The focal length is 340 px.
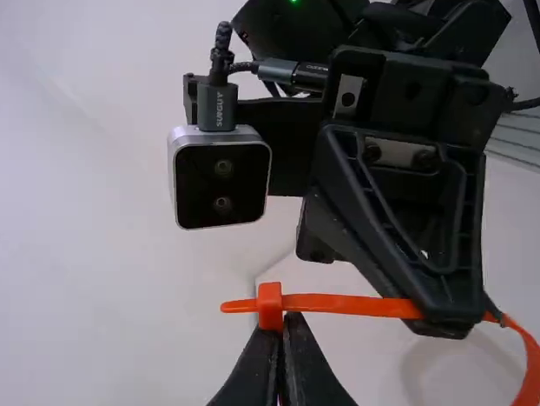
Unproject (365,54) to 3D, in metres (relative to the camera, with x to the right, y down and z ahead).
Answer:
(0.038, -0.059, 0.134)

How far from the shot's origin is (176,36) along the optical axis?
30.73 inches

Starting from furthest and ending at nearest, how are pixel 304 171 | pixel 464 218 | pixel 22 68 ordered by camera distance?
1. pixel 22 68
2. pixel 304 171
3. pixel 464 218

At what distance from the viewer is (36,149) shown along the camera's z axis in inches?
24.10

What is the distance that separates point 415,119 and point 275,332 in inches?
4.22

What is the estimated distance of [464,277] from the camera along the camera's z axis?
90 millimetres

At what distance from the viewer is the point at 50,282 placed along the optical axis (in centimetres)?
45.8

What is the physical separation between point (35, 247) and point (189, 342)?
0.293 meters

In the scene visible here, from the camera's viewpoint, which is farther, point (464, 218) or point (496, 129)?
point (496, 129)

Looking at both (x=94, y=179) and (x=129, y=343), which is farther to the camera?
(x=94, y=179)

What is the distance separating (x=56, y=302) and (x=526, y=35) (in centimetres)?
105.7

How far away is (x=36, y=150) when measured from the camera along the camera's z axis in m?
0.610

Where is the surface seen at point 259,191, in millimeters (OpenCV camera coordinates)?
(-5, -5, 155)

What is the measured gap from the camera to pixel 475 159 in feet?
0.413

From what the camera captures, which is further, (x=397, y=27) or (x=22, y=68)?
(x=22, y=68)

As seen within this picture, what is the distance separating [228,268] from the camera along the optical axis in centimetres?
95.2

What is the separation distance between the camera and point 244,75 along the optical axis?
0.820m

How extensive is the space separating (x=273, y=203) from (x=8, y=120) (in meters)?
0.602

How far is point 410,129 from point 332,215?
0.173 feet

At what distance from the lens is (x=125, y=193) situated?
0.759 meters

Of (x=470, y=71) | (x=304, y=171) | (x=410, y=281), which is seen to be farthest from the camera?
(x=304, y=171)

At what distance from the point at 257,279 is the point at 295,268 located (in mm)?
155

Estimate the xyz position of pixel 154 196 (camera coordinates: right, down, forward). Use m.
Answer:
(-0.290, -0.015, 0.865)
